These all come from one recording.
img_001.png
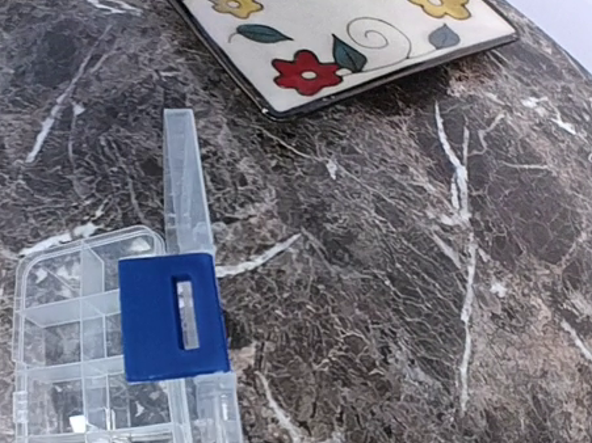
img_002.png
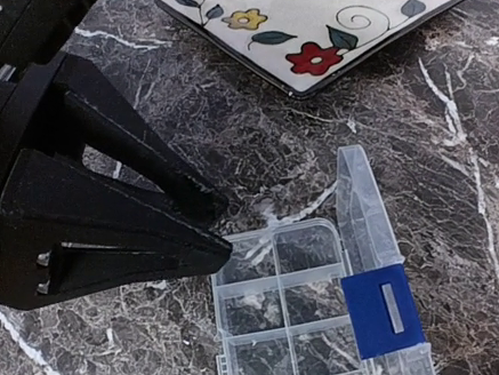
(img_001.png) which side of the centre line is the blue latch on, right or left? left
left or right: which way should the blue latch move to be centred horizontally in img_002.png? left
